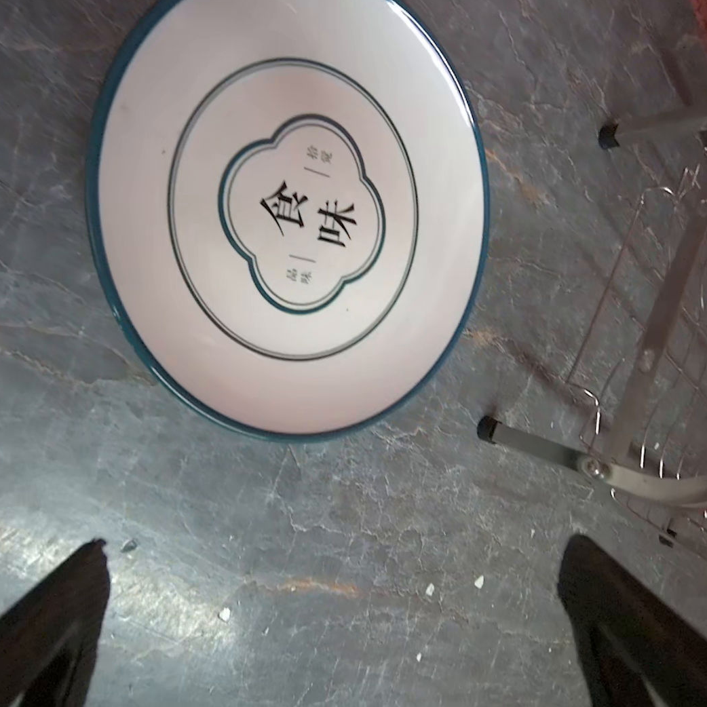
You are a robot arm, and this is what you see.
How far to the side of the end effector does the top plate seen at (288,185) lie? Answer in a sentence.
Lining my fingers up with the top plate seen at (288,185) takes a sideways move of 2.2 cm to the left.

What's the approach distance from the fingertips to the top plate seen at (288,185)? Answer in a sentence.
Ignoring sideways offset, the top plate seen at (288,185) is ahead of the fingertips along the gripper's pointing direction by 15.1 cm.

